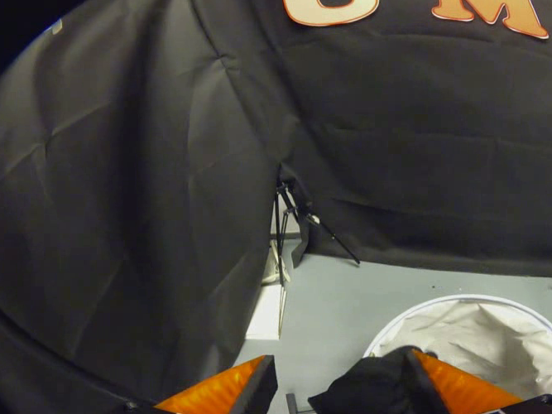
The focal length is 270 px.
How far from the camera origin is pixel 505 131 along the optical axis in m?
0.428

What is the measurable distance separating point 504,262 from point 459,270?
0.553 feet

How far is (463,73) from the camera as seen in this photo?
1.329ft

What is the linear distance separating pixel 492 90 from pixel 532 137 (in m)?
0.169

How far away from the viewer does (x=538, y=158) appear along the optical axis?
0.408m

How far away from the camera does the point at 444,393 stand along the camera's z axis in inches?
2.74

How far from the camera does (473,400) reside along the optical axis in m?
0.056

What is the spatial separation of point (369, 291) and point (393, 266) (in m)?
0.144

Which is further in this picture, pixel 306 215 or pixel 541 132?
pixel 306 215

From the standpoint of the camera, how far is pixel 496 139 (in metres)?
0.451

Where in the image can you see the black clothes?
(368, 410)

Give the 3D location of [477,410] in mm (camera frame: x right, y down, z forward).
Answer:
(72, 87, 48)

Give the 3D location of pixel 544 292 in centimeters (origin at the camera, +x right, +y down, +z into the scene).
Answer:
(89.5, 29.7, 50.0)

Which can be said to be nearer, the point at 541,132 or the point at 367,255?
the point at 541,132

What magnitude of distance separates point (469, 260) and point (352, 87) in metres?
0.699

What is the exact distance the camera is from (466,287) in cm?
64.5

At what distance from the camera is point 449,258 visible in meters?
0.709
